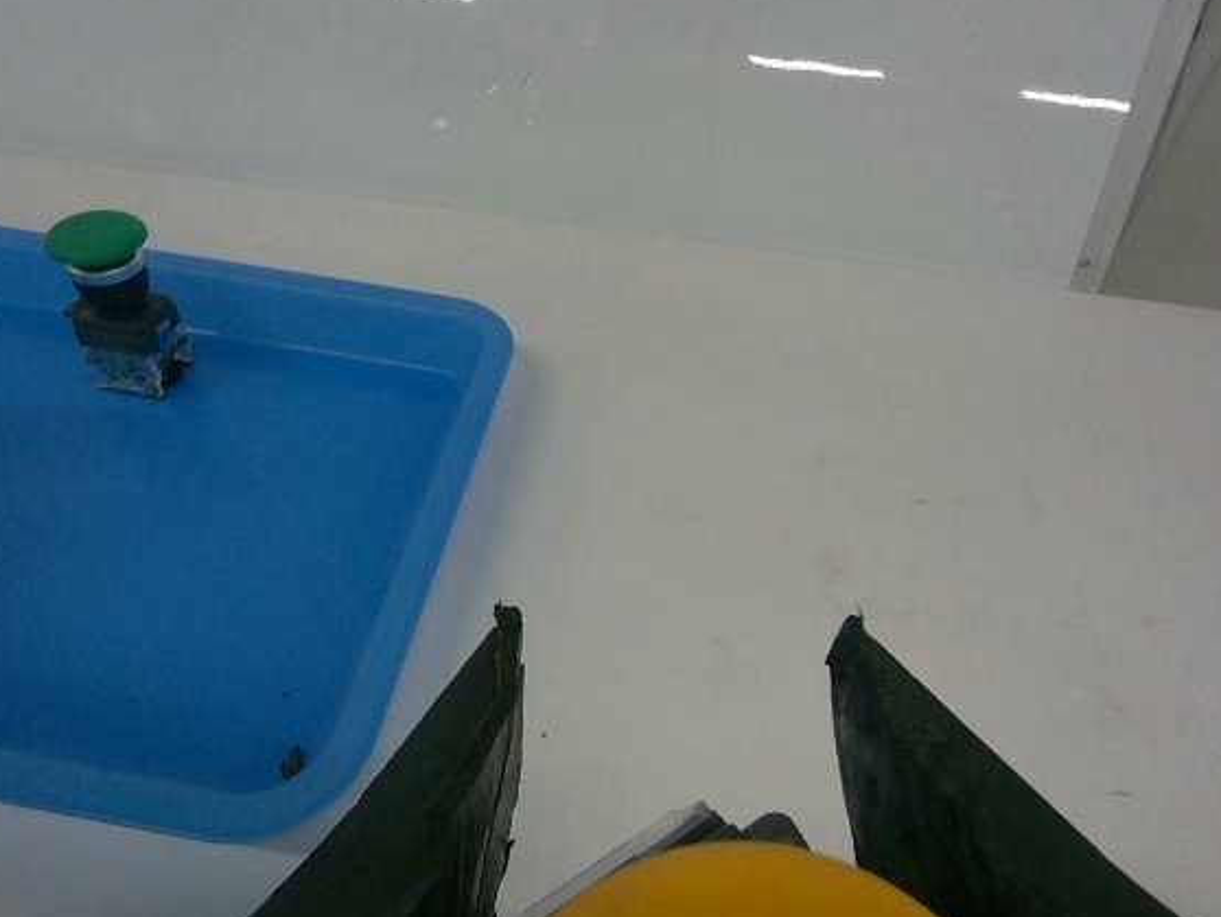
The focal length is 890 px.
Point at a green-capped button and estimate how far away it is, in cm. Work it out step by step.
Pixel: (95, 241)
Opposite edges: (44, 241), (143, 241)
Span in pixels = 143 - 44 = 99 px
Actual span ≈ 3.8 cm
Depth = focal length * actual span / span in pixels = 890 * 3.8 / 99 = 34.2 cm
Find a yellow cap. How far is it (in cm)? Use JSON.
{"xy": [727, 900], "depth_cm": 6.1}
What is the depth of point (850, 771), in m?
0.094
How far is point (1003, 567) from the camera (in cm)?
37.3
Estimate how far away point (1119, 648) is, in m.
0.348
